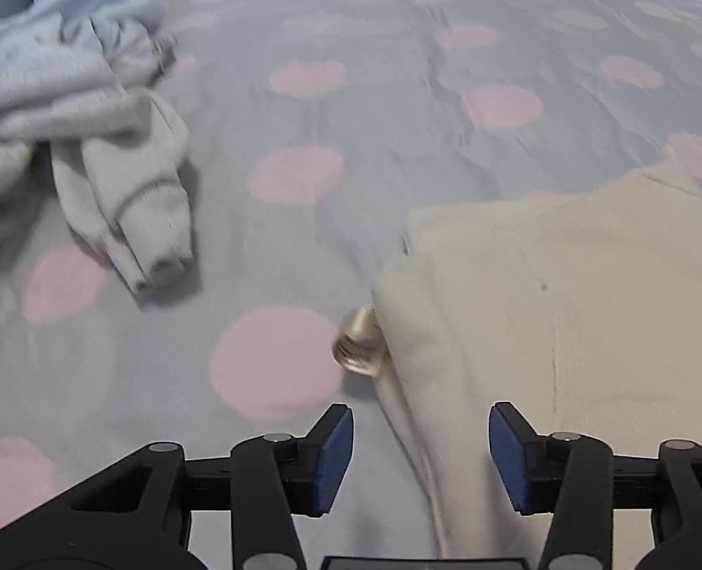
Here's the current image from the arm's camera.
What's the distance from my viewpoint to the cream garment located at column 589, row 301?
It's roughly 23.0 cm from the lens.

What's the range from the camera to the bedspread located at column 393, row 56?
Depth: 47.9 cm.

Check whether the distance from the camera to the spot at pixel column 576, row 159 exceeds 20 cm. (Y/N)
Y

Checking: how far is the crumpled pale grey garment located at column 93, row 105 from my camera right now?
It's 35.6 cm away.

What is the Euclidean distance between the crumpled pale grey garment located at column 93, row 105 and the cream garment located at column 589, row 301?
Somewhere around 37.3 cm.

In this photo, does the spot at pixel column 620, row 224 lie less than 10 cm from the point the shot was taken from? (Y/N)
N

